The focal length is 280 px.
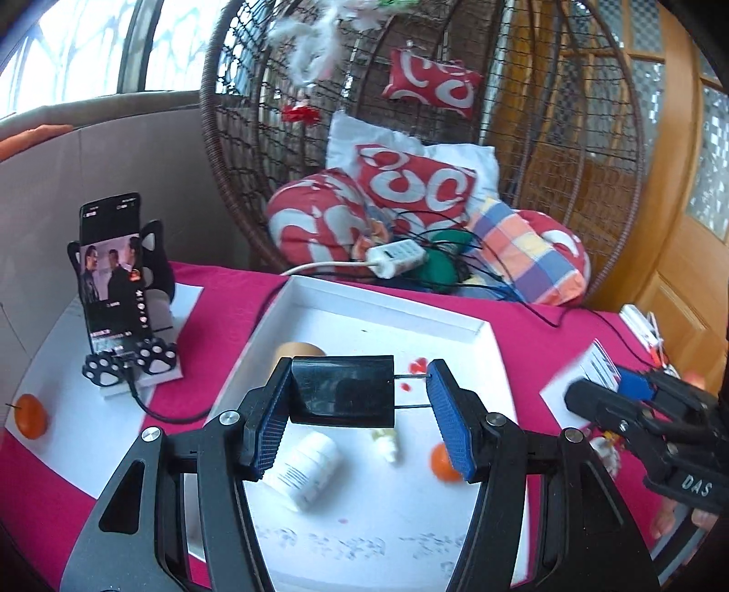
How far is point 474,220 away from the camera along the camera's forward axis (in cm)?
71.1

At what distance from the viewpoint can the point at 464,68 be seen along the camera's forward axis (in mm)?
631

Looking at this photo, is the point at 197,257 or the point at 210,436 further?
the point at 197,257

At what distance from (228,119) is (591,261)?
83.5 centimetres

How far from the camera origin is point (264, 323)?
0.851 ft

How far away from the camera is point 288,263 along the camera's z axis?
40.0 cm

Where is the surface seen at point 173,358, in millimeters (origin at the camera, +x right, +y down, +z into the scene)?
(-170, 54, 209)

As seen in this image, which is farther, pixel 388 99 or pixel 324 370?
pixel 388 99

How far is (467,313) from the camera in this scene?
402mm

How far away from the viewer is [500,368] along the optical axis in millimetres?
269

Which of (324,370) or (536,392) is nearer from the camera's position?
(324,370)

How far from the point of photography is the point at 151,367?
7.76 inches

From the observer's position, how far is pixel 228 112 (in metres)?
0.34

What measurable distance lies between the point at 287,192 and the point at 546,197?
75.0 centimetres

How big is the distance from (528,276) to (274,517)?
0.59 meters

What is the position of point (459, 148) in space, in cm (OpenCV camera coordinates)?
(32.9, -50.2, 80.4)

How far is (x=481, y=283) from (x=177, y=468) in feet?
1.91

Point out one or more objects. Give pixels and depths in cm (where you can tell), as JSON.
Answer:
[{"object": "power strip", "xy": [398, 257], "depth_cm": 44.9}, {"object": "small white dropper bottle", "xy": [386, 443], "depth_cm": 20.5}, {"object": "white pill bottle", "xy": [305, 469], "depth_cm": 16.0}, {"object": "brown tube", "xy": [299, 350]}, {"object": "black charger plug", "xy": [342, 390], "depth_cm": 10.8}, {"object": "black cat-paw stand", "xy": [157, 356], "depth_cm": 19.6}]
